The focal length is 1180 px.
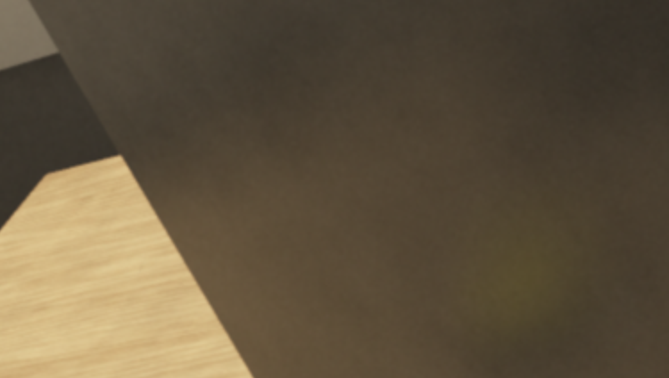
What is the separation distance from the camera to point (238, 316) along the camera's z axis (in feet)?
2.215

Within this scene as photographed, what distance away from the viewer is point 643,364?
42.4 cm

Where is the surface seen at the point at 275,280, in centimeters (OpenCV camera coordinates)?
(-2.9, 4.6, 60.9)

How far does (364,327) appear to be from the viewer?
56.9cm

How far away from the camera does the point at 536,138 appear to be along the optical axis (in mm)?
386

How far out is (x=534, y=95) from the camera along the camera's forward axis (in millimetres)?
373

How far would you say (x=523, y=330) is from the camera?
1.538ft

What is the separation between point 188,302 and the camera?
87.2 cm

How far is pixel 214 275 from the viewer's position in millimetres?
661

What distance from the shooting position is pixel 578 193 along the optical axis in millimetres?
388
